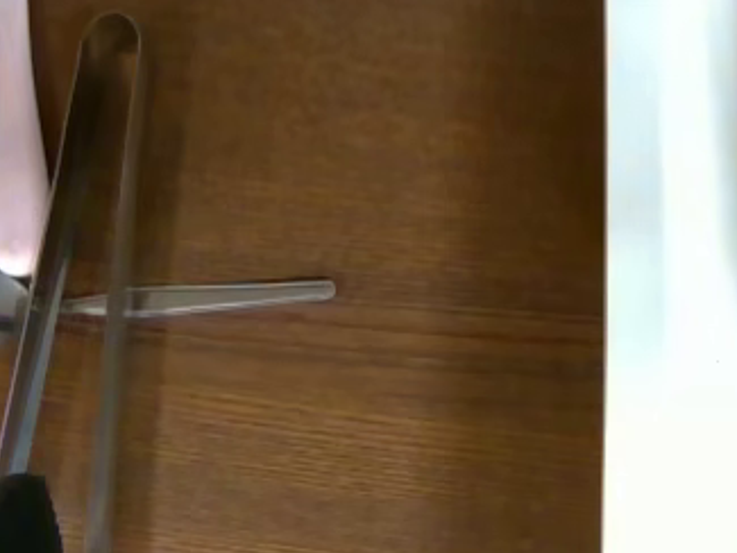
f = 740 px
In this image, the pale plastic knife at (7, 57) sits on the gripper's left.
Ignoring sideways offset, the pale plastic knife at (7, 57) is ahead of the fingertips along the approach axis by 19.8 cm.
